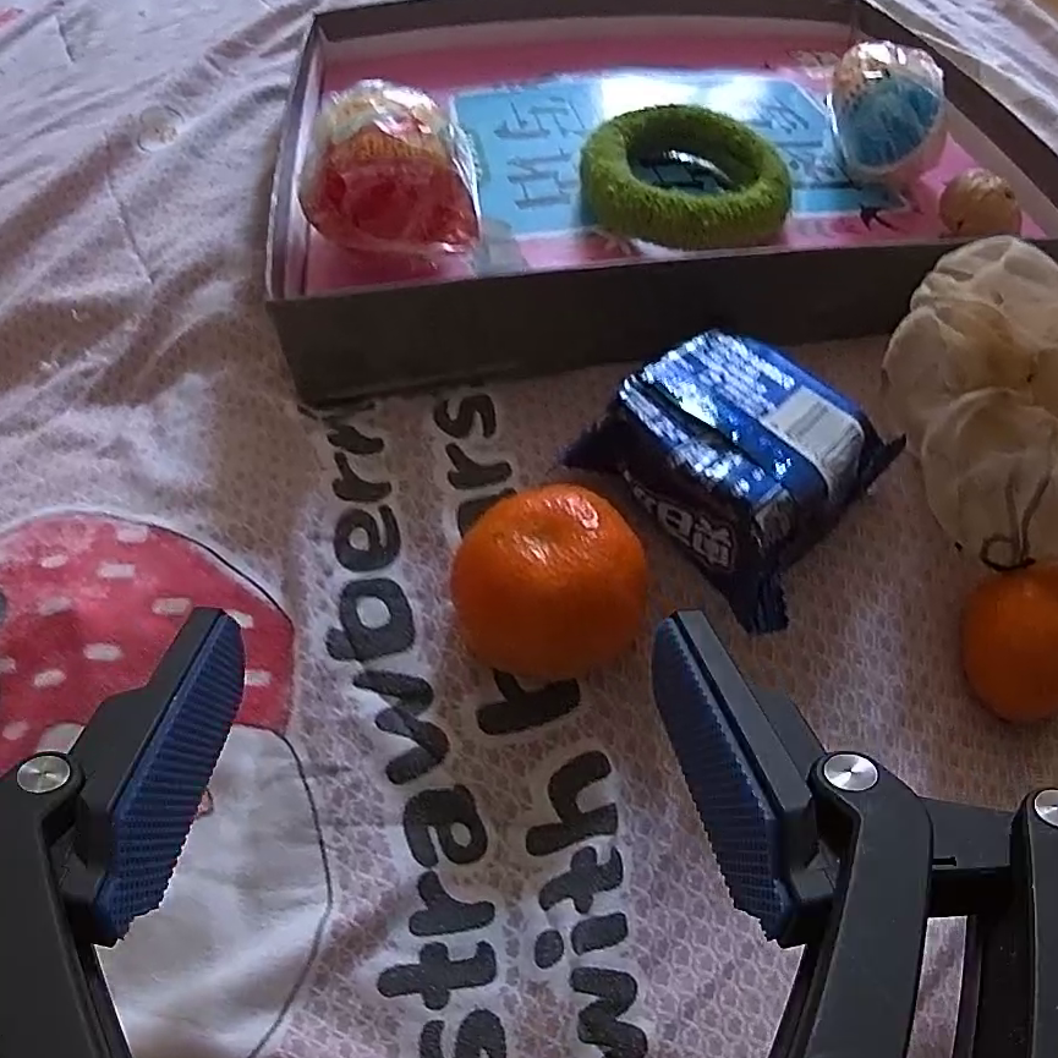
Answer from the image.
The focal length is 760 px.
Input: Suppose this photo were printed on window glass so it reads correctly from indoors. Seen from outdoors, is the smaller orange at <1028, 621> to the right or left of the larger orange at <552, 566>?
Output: left
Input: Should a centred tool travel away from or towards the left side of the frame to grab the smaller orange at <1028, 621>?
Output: away from
